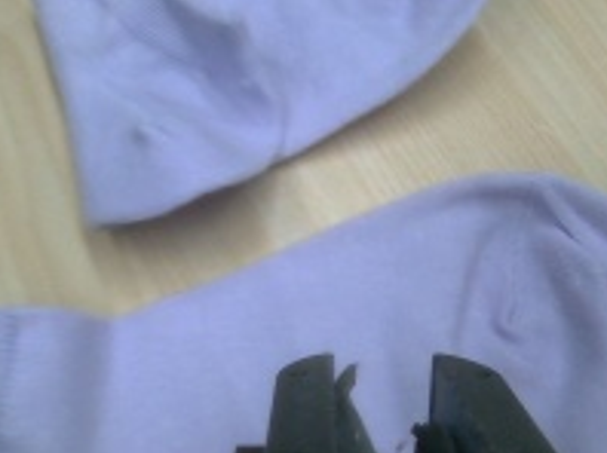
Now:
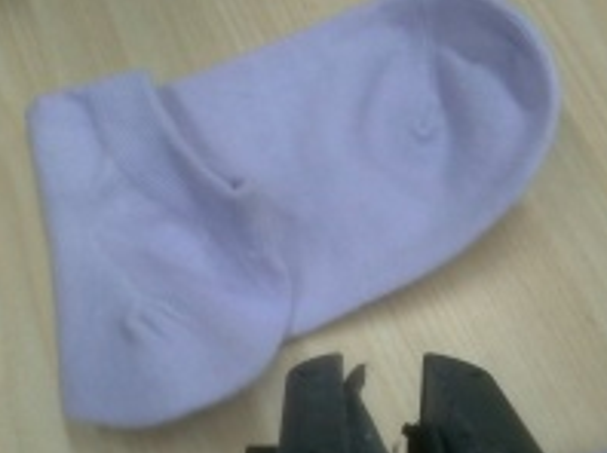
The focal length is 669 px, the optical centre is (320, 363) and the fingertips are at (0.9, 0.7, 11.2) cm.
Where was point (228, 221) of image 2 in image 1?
[220, 54]
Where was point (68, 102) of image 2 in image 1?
out of view
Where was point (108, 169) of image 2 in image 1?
[110, 26]
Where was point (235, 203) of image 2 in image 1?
[226, 29]
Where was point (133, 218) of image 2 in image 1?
[135, 66]
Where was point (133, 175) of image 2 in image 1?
[133, 28]
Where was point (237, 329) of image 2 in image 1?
[234, 140]
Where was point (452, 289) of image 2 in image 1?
[421, 113]
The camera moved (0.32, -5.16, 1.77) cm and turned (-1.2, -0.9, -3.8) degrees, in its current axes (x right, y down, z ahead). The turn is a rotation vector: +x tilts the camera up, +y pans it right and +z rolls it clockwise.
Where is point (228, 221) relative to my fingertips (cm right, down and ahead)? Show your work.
Match in image 1: (220, 54)
Lens distortion: small
Without the rotation = (220, 54) rotated by (1.2, 0.9, 3.8) degrees = (251, 32)
Disparity in y = 32 − 221 = -189 px
Pixels from centre = 32 − 363 = -331 px
Depth = (focal length × move down − pixels from centre × move ahead) / disparity = (669 × (-5.16) − (-331) × 1.77) / (-189) = (-3452.04 − (-585.87)) / (-189) = -2866.17 / (-189) = 15.2 cm
Right of the camera = (x − centre x) × depth / focal length = (228 − 320) × 15.2 / 669 = -2.1 cm
Down from the camera = (y − centre y) × depth / focal length = (221 − 363) × 15.2 / 669 = -3.2 cm
From the fingertips = (right, down, depth) − fingertips = (-2.1, -3.2, 15.2) − (0.9, 0.7, 11.2) = (-3.0, -3.9, 4.0) cm
Between the fingers? no
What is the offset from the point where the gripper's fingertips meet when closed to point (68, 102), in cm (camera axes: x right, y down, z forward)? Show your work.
Match in image 1: out of view, so can't triangulate
Estimated depth ≈ 16.8 cm
Right of the camera = (x − centre x) × depth / focal length = (68 − 320) × 16.8 / 669 = -6.3 cm
Down from the camera = (y − centre y) × depth / focal length = (102 − 363) × 16.8 / 669 = -6.6 cm
From the fingertips = (right, down, depth) − fingertips = (-6.3, -6.6, 16.8) − (0.9, 0.7, 11.2) = (-7.2, -7.3, 5.6) cm
Between the fingers? no
